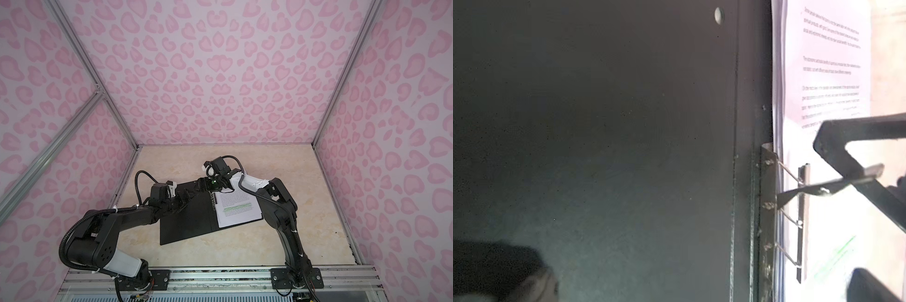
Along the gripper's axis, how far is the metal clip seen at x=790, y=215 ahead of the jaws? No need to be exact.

Around 10 cm

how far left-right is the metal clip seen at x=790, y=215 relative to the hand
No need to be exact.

6 cm right

